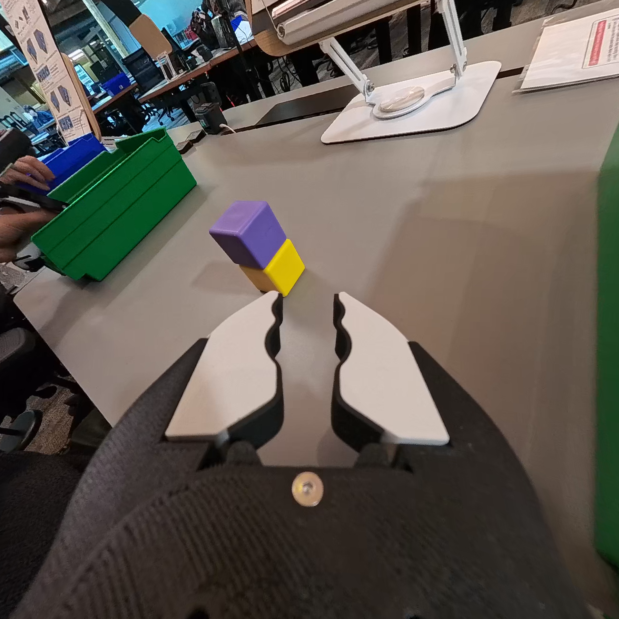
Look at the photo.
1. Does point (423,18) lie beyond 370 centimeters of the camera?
no
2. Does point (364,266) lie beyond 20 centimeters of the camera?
yes
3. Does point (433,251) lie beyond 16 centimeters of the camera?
yes
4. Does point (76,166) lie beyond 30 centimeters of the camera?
yes
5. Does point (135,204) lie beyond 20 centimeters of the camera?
yes
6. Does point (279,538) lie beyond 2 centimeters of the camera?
yes
